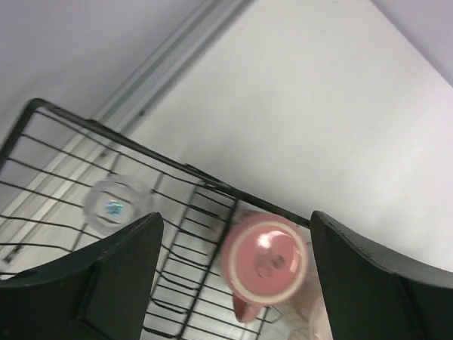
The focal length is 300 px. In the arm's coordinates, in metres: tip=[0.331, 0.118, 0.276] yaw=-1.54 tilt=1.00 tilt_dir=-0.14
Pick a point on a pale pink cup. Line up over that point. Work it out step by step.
Pale pink cup: pixel (265, 252)
Where the gripper would land: (189, 216)
Error right in the image ≈ 0.059 m
Error up in the image ≈ -0.033 m
Image right, in the arm's axes = (cos(yaw), sin(yaw)) = (cos(-1.54), sin(-1.54)) = (0.031, -1.000)
Image up, in the arm's axes = (-sin(yaw), cos(yaw)) = (1.000, 0.031)
Move = error right × image right + error up × image up = 0.059 × (0.031, -1.000) + (-0.033) × (1.000, 0.031) = (-0.031, -0.060) m
Goal = tip + move = (0.331, 0.118) + (-0.031, -0.060) = (0.300, 0.058) m
Distance to move = √((-0.031)² + (-0.060)²) = 0.068 m
Lined up before moving (within 0.02 m)? 0.068 ≥ 0.02, so no
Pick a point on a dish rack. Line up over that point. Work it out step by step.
Dish rack: pixel (41, 180)
Where the gripper would land: (189, 216)
Error right in the image ≈ -0.187 m
Error up in the image ≈ 0.045 m
Image right, in the arm's axes = (cos(yaw), sin(yaw)) = (cos(-1.54), sin(-1.54)) = (0.031, -1.000)
Image up, in the arm's axes = (-sin(yaw), cos(yaw)) = (1.000, 0.031)
Move = error right × image right + error up × image up = -0.187 × (0.031, -1.000) + 0.045 × (1.000, 0.031) = (0.039, 0.188) m
Goal = tip + move = (0.331, 0.118) + (0.039, 0.188) = (0.370, 0.306) m
Distance to move = √(0.039² + 0.188²) = 0.192 m
Lined up before moving (within 0.02 m)? 0.192 ≥ 0.02, so no
